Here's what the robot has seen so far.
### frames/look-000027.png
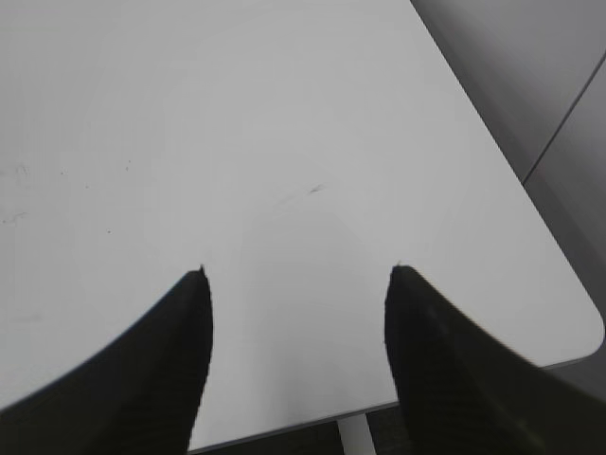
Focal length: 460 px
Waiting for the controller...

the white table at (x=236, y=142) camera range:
0.412 m
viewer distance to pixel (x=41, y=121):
0.432 m
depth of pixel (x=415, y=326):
0.097 m
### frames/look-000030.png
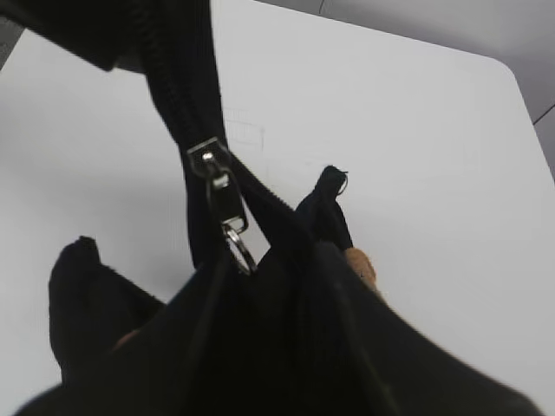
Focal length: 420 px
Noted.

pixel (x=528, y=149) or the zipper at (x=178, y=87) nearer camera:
The zipper at (x=178, y=87)
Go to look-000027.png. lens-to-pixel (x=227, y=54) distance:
0.478 m
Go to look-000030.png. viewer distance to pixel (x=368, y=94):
0.486 m
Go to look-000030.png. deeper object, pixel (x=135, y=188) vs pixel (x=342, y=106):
Pixel (x=342, y=106)
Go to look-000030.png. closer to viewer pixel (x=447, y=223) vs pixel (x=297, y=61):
Pixel (x=447, y=223)
